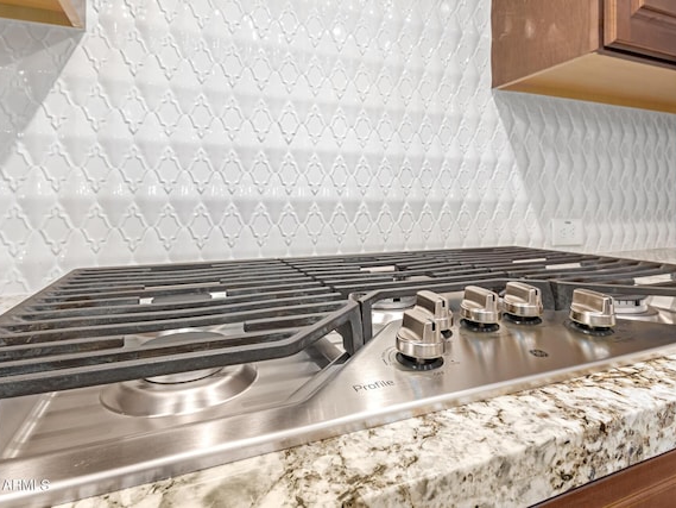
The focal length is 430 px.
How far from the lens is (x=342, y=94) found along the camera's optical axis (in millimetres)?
1061

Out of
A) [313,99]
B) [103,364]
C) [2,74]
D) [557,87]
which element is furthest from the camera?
[557,87]

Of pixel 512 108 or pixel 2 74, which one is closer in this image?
pixel 2 74

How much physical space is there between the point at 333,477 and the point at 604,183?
4.90 feet

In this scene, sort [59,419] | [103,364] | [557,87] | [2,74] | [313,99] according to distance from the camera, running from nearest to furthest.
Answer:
1. [103,364]
2. [59,419]
3. [2,74]
4. [313,99]
5. [557,87]

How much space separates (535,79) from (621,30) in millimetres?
232

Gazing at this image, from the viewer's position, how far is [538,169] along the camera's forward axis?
1.29 metres

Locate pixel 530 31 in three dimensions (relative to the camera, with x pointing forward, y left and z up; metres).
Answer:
(1.10, -0.50, 0.58)

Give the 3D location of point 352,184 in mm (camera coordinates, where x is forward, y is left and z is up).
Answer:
(1072, -37, 174)

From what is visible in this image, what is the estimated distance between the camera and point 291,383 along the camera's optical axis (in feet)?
1.43

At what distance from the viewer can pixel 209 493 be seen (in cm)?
24

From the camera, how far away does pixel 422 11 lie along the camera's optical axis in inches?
44.6

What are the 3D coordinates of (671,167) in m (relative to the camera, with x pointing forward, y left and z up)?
(1.52, -1.21, 0.31)

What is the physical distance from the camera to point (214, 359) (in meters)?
0.31

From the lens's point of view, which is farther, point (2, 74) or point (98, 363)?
point (2, 74)

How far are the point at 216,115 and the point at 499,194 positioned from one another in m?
0.81

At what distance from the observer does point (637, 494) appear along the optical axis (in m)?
0.35

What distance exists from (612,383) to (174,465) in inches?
14.2

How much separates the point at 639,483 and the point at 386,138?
91 cm

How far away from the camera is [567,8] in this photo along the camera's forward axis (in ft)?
3.29

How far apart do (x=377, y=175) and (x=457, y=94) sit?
349mm

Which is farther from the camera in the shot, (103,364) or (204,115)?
(204,115)

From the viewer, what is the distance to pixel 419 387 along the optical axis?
35 cm
